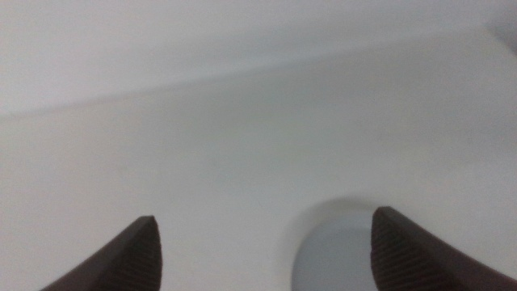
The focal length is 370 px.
To face the bowl seen at (339,255) head-on, the hand should translate 9.2 cm right and 20.2 cm down.
The approach depth from the fingertips to the bowl seen at (339,255) is about 25.6 cm.
